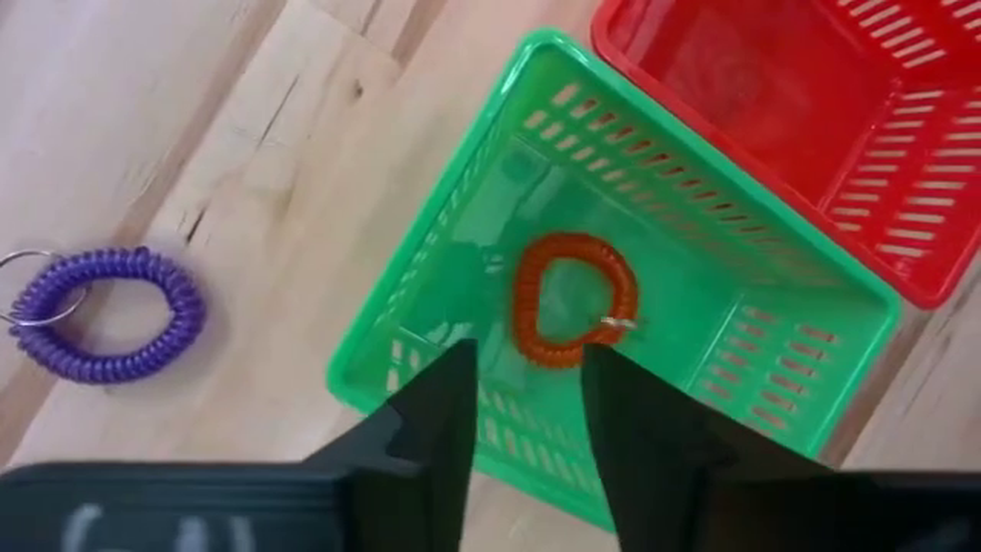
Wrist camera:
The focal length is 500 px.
- Were this image turned on its side counterclockwise, would the purple coiled spring keychain at (69, 275) be shown above or below the orange keychain at (584, 247)?
- below
- If a marble started at the green basket at (768, 313) and rolled straight toward the left edge of the photo, would it cross the photo's centre line?
- yes
